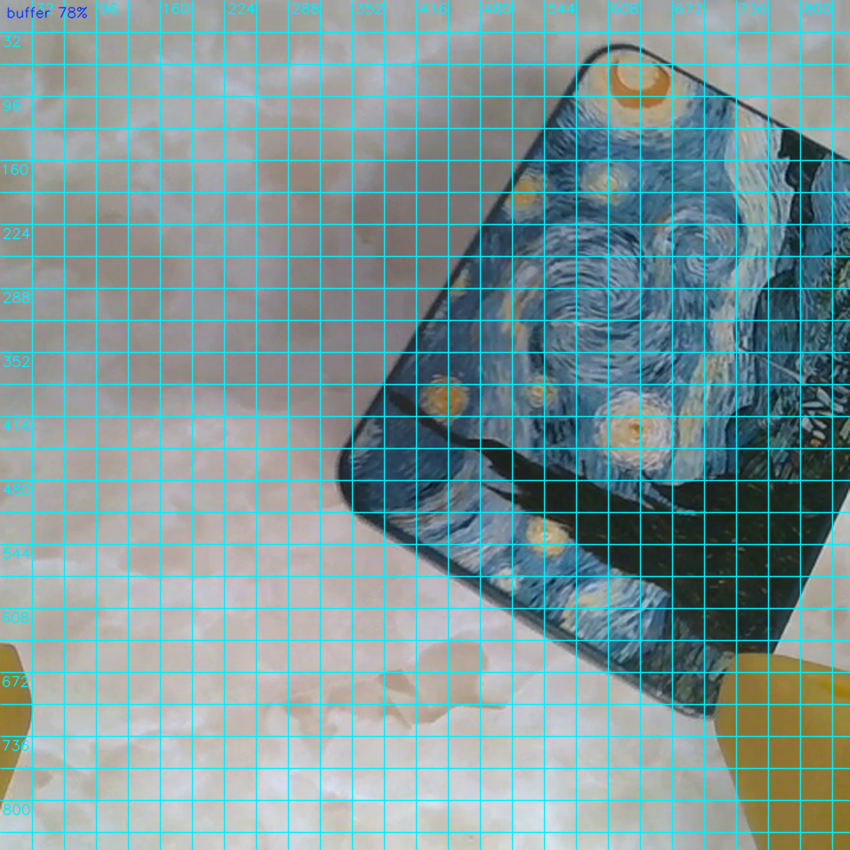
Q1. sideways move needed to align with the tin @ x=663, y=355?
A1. 3.3 inches right

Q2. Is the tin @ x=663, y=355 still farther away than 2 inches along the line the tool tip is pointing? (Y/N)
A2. Y

